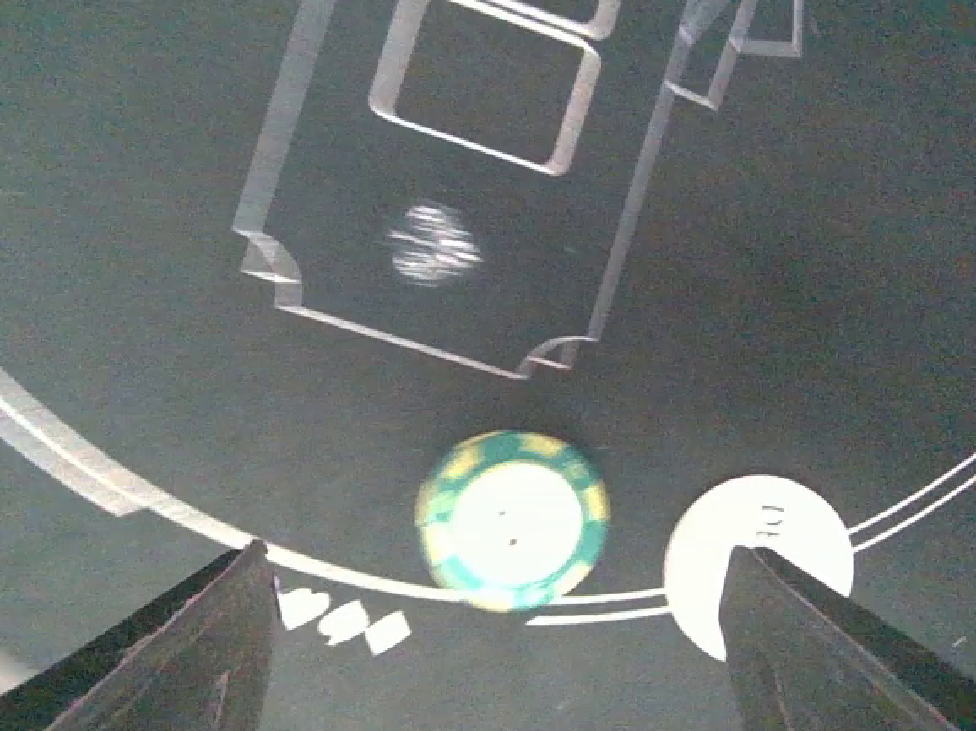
Prompt: Sweeping a vertical line from the image's left edge toward its right, would it reach the white disc before the green striped chip located at <512, 519>?
Response: No.

Prompt: When the green striped chip located at <512, 519> is spotted after the white disc during a straight side-to-side glance across the photo, toward which side, left or right, is the glance moving?
Response: Left.

